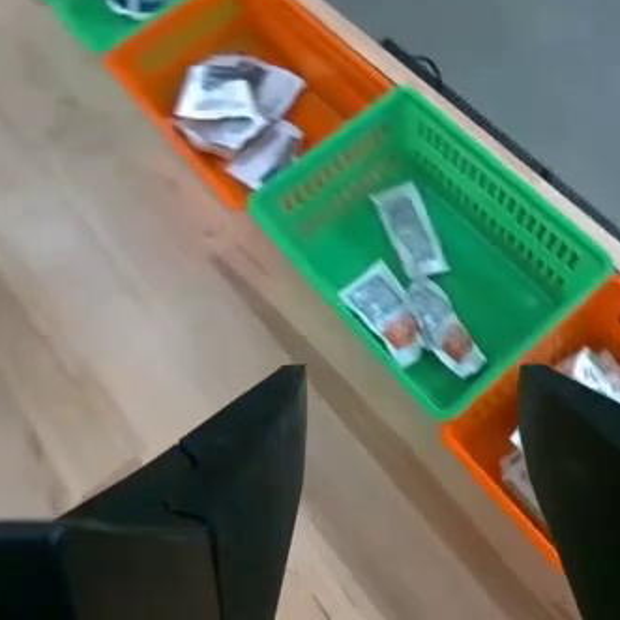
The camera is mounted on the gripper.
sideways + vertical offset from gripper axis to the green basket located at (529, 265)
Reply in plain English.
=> The in-plane displacement from the gripper axis to the green basket located at (529, 265) amounts to 7.9 cm to the right and 5.1 cm down.
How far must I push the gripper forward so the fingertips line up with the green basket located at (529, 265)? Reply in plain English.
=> 21.6 cm forward.
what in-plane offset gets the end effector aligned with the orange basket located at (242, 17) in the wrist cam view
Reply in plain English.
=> Move the gripper 9.3 cm to the left and 8.0 cm up.
